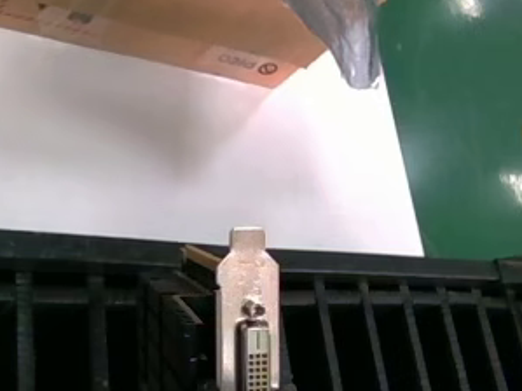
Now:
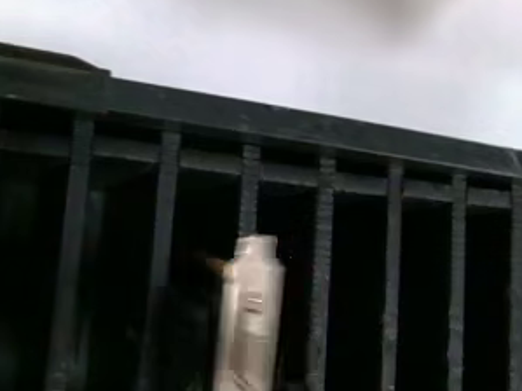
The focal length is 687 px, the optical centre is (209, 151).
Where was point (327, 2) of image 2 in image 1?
[115, 150]
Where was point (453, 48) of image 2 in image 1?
[229, 181]
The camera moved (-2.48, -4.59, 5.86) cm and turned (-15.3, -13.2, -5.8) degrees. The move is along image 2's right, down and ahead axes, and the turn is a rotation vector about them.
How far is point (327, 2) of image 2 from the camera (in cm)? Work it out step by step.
In image 1: (115, 150)
Lens distortion: small
With the camera's turn undone = (115, 150) rotated by (15.3, 13.2, 5.8) degrees = (284, -40)
Shift in x = 284 - 327 = -43 px
Pixels from centre = 284 - 209 = 75 px
Depth = (focal length * move right - pixels from centre * move ahead) / shift = (687 * (-2.48) - 75 * 5.86) / (-43) = (-1703.76 - 439.5) / (-43) = -2143.26 / (-43) = 49.8 cm
